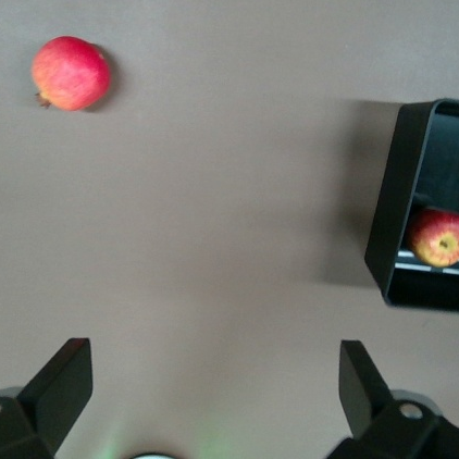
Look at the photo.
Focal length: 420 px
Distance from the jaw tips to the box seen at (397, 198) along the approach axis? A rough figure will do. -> 34 centimetres
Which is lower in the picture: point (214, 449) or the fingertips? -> Point (214, 449)
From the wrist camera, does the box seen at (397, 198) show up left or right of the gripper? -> Right
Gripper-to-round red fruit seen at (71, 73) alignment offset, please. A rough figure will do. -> Left 17 centimetres, up 17 centimetres
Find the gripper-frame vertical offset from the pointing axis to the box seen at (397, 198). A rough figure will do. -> Up 4 centimetres
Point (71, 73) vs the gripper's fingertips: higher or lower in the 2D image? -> Higher
